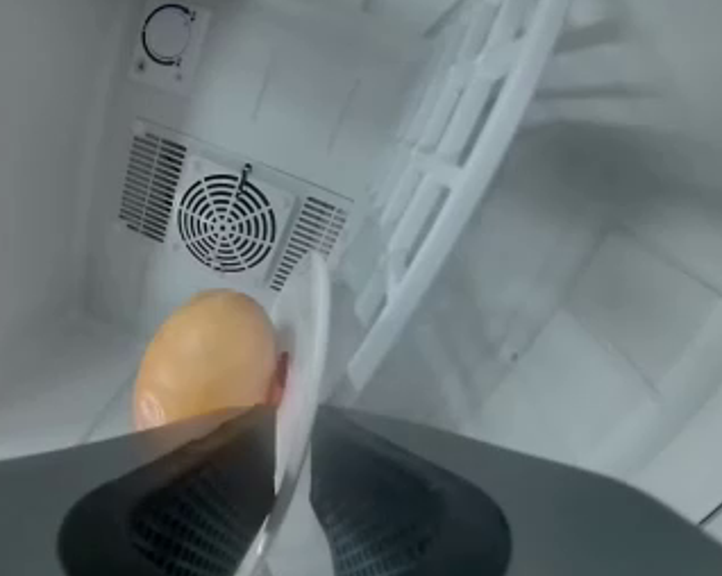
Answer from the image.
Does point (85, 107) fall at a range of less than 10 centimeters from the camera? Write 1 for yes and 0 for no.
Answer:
0
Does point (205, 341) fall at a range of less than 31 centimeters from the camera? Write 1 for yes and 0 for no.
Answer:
1
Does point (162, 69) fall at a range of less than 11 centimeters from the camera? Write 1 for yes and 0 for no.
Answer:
0
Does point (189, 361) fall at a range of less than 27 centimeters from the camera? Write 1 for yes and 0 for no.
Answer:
1
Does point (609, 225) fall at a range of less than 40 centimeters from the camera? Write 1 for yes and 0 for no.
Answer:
1
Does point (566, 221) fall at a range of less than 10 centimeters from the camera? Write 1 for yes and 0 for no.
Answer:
0
